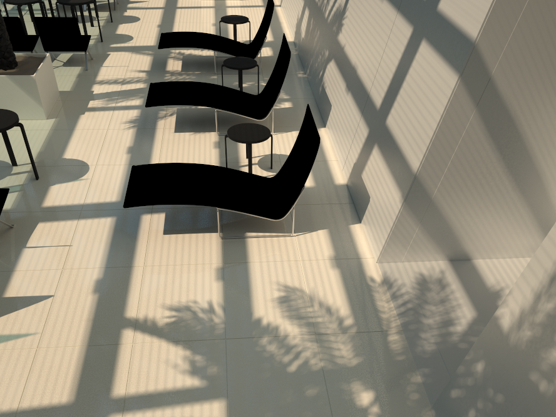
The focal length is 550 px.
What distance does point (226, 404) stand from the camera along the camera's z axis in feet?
13.7

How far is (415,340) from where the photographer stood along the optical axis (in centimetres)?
484

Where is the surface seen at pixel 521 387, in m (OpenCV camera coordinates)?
(1.51, 1.09, 3.21)

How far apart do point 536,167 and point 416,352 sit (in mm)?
2187

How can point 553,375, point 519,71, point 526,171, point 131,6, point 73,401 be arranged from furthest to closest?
point 131,6 > point 526,171 > point 519,71 > point 73,401 > point 553,375

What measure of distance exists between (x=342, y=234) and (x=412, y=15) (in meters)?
2.36

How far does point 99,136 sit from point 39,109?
1.14m

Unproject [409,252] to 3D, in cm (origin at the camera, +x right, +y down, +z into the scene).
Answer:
(139, 46, 579)

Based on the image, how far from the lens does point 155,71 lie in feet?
35.0

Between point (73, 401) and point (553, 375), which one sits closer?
point (553, 375)

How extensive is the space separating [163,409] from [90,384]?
0.68 metres

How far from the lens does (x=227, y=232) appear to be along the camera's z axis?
626cm

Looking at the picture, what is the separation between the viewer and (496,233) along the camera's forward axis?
5.76 m

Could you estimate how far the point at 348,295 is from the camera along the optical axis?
17.6 feet

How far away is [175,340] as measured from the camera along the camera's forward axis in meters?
4.77

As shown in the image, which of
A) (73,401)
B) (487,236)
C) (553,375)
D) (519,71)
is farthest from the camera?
(487,236)

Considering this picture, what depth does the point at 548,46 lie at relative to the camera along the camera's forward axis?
4.81 m

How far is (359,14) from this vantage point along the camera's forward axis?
806 centimetres

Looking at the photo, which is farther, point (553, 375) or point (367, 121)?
point (367, 121)

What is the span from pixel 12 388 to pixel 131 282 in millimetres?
1554

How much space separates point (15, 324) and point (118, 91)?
5.71m

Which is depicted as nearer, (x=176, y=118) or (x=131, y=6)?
(x=176, y=118)

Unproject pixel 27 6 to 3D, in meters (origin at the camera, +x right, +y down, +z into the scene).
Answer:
(-5.65, -4.44, 13.52)
